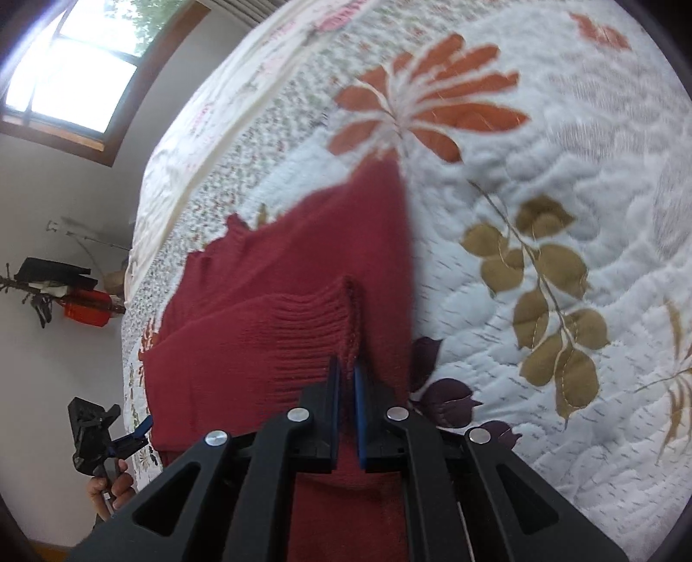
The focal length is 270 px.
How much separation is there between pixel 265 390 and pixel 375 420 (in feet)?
0.377

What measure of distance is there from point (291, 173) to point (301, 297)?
0.437 ft

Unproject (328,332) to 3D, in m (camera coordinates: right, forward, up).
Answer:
(-0.010, 0.143, -0.021)

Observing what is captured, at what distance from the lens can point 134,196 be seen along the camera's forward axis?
5.149 ft

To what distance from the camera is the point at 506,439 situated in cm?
7.9

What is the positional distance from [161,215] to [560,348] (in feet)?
2.667

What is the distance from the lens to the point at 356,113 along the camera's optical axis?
176 mm

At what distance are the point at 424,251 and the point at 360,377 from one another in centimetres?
6.6

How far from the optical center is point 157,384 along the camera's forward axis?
1.013 feet

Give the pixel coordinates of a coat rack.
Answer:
(56, 285)

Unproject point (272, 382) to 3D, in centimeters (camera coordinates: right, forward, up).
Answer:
(-5.0, 16.6, -5.9)

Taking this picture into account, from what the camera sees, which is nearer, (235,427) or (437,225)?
(437,225)

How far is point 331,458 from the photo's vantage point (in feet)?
0.219

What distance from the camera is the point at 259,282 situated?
20.2 cm

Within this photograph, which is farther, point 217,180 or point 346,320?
point 217,180

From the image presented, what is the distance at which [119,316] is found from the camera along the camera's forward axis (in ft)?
5.260

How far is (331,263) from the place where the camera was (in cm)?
15.4

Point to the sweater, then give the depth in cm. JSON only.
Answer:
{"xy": [281, 281], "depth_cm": 18.3}

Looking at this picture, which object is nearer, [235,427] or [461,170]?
[461,170]
